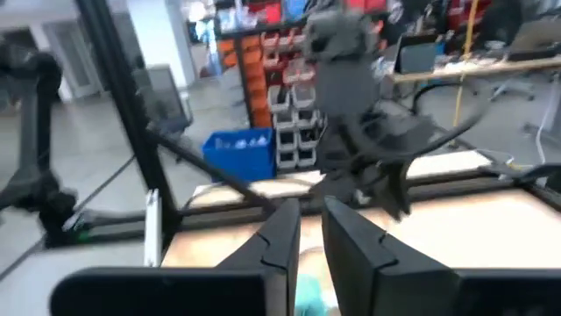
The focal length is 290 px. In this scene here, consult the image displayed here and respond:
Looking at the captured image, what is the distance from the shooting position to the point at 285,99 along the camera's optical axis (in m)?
2.348

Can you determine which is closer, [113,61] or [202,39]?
[113,61]

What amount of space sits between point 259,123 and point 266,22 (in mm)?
869

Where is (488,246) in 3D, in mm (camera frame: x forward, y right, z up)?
(455, 337, -142)

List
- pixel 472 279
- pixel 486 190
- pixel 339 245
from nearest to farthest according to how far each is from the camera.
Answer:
pixel 472 279
pixel 339 245
pixel 486 190

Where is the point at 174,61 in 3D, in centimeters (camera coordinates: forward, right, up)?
(448.5, -171.1, 156.8)

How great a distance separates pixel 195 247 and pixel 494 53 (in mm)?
2544

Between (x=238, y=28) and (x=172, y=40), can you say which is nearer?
(x=238, y=28)

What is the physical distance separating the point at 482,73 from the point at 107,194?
3140mm

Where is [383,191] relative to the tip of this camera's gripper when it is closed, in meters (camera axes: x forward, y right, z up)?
(0.240, 0.115, -0.022)

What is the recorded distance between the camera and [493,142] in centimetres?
250.9

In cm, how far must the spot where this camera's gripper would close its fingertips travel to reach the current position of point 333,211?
2.0

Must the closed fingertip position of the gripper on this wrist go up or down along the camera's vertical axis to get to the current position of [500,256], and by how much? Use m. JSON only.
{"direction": "down", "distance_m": 0.133}

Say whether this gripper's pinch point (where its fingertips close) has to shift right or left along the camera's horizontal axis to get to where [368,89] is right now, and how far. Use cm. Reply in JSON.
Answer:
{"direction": "right", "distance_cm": 7.3}

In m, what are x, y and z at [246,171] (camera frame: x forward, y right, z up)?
(2.193, -0.273, -0.095)

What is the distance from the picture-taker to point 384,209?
0.359 metres

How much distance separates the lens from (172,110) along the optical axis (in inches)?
119.63

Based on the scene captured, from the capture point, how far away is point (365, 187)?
0.340 meters

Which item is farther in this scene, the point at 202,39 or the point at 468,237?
the point at 202,39

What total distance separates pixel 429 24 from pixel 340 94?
172.49 inches

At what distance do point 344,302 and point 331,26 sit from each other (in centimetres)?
30.2

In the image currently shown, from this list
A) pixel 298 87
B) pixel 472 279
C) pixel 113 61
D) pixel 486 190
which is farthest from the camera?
pixel 298 87

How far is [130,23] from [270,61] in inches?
122.74

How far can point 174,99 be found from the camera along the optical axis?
3.024 metres

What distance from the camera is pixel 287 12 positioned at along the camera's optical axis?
2036 millimetres

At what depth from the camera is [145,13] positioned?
13.723ft

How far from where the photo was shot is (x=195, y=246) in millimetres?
550
